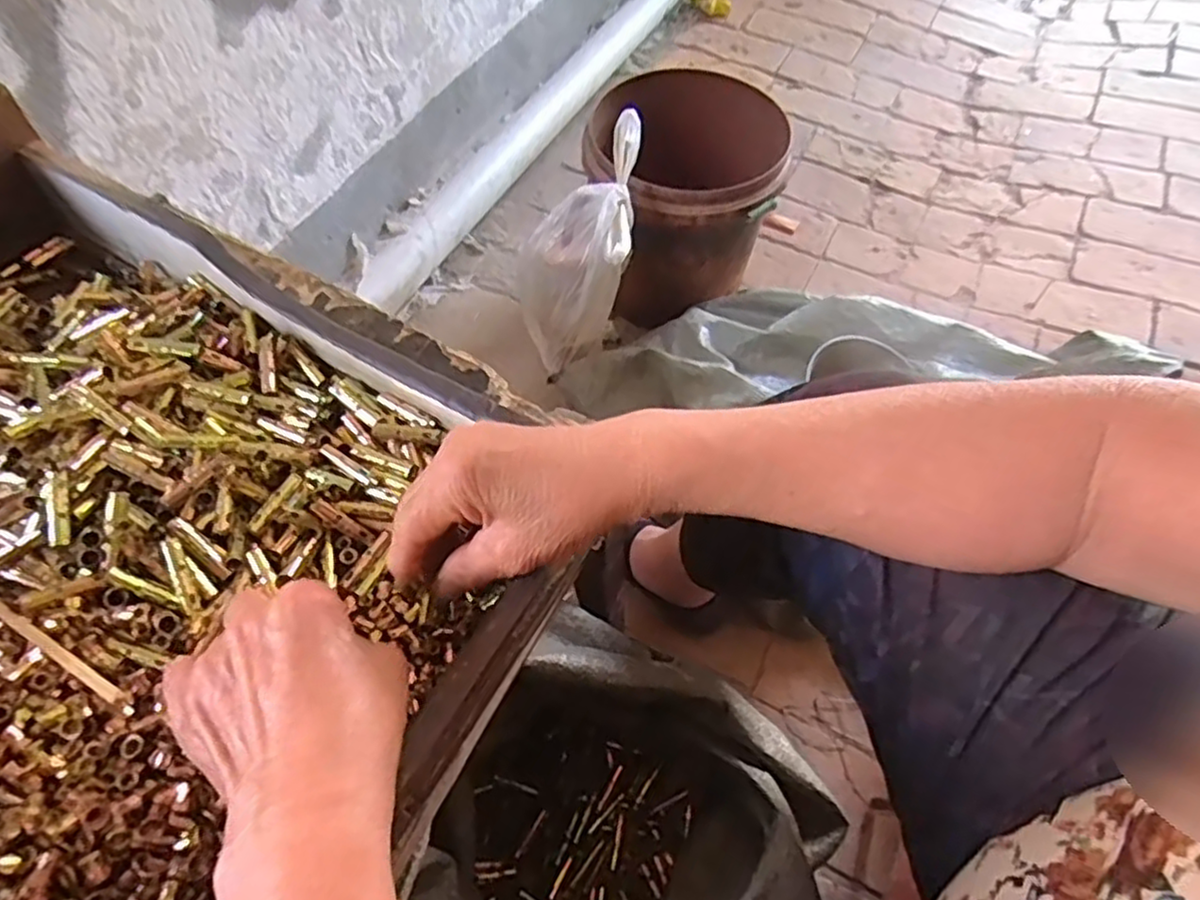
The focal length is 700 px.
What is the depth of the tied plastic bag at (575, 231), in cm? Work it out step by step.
Edge pixels: (627, 108), (548, 378)
Actual span ≈ 34.4 cm
Span in the image = √((627 − 548)² + (378 − 108)²) = 281 px
Distance = focal length × actual span / span in the image = 700 × 34.4 / 281 = 85.7 cm
